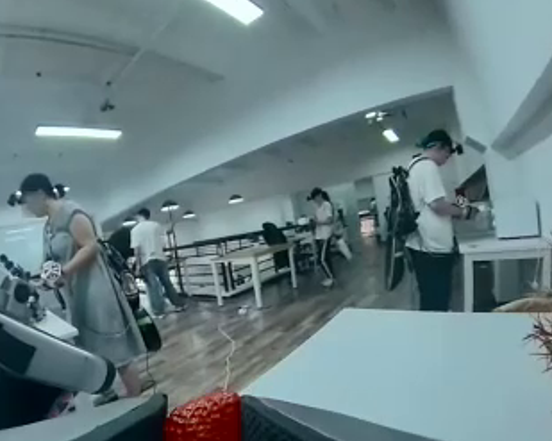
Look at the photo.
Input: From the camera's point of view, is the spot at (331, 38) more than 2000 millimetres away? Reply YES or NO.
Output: YES
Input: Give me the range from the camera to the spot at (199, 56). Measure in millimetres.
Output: approximately 3239 millimetres
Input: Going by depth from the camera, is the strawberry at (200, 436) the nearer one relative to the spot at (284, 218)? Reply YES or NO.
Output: YES
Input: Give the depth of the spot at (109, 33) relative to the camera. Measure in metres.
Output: approximately 2.302 metres
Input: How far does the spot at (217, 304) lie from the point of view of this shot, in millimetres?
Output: approximately 3865 millimetres
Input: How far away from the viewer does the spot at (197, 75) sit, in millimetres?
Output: approximately 3754 millimetres
